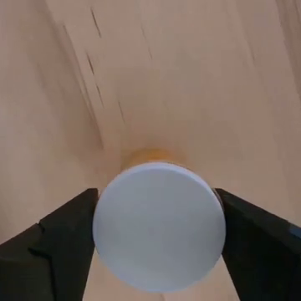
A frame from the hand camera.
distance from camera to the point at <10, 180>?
It's roughly 0.157 m from the lens.
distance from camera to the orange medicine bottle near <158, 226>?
It's roughly 0.090 m from the lens.
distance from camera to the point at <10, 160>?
It's roughly 0.154 m from the lens.
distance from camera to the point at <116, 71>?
It's roughly 0.148 m from the lens.
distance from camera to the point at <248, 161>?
It's roughly 0.161 m from the lens.
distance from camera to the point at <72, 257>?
It's roughly 0.071 m from the lens.
